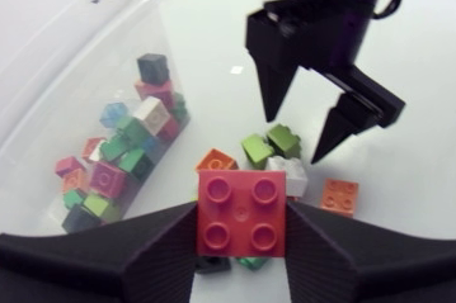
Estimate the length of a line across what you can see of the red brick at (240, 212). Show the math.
Real size ≈ 3.3 cm
Edge pixels: (238, 258), (243, 170)
Apparent size = √((243 − 238)² + (258 − 170)²) = 88 px
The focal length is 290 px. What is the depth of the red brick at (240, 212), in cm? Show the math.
Depth = focal length × real size ÷ apparent size = 290 × 3.3 ÷ 88 = 10.9 cm
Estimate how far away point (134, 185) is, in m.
0.308
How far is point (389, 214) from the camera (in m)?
0.238
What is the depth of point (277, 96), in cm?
28.9
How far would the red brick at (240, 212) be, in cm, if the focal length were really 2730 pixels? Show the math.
Depth = focal length × real size ÷ apparent size = 2730 × 3.3 ÷ 88 = 102.4 cm
